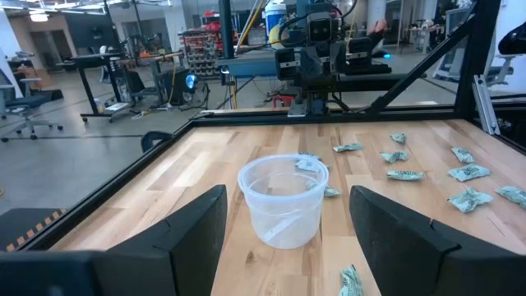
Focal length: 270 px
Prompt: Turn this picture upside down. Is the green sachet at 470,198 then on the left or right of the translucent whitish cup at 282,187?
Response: left

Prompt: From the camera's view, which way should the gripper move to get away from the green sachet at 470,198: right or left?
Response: left

